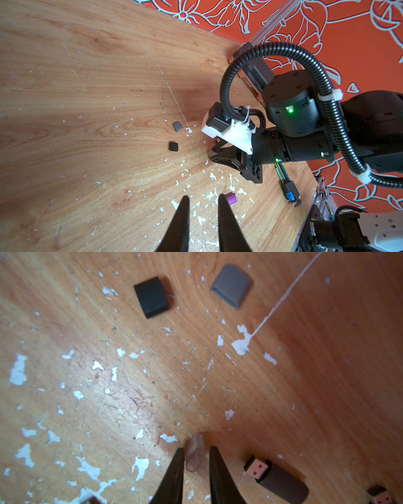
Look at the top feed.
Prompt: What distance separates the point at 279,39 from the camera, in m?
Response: Approximately 0.732 metres.

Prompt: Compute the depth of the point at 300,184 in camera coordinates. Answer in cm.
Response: 51.7 centimetres or so.

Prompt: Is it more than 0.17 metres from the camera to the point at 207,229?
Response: yes

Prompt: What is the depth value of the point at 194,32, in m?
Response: It's roughly 0.508 metres from the lens.

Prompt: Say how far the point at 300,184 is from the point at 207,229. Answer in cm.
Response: 43.8 centimetres or so.

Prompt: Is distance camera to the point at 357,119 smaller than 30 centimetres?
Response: yes

